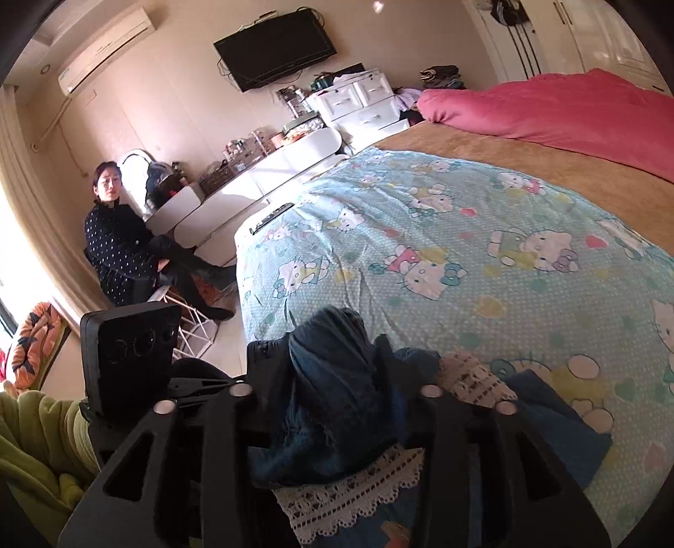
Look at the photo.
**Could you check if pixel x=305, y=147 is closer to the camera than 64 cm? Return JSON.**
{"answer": false}

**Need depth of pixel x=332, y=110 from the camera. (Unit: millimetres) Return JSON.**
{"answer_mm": 1365}

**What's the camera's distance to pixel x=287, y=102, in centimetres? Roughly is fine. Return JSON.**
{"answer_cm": 146}

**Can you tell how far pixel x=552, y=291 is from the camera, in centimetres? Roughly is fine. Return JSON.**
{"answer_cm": 20}

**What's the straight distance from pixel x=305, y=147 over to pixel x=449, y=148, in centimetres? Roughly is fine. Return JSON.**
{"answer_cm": 106}

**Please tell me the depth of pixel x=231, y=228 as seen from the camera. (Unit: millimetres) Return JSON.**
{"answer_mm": 1457}

